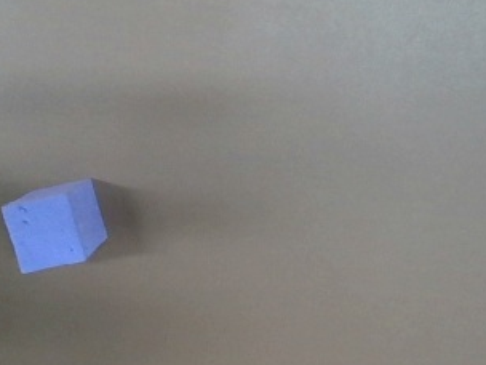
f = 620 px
[INFO] the light blue block at x=56, y=226 physical width: 0.078 m
